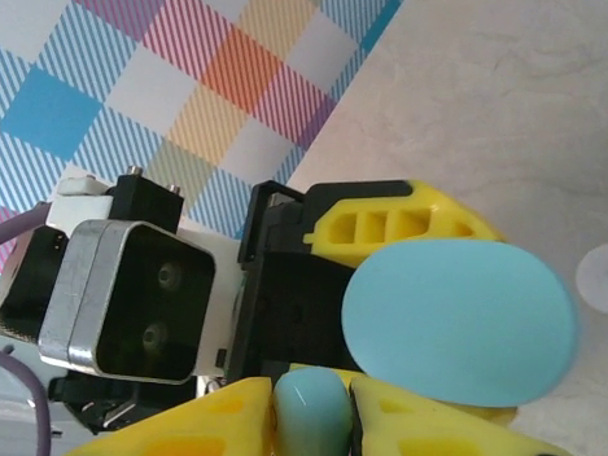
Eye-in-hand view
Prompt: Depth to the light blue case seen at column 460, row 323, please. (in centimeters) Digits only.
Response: 12.3

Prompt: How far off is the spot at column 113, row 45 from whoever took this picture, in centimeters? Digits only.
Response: 60.7

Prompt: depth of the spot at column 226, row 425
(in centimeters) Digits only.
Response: 7.3

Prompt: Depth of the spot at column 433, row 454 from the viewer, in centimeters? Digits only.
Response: 7.1

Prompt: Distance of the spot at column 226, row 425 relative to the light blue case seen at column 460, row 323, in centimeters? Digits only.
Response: 7.0

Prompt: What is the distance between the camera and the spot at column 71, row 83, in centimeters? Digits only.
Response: 60.5

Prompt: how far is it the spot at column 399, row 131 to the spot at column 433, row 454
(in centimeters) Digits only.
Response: 53.5

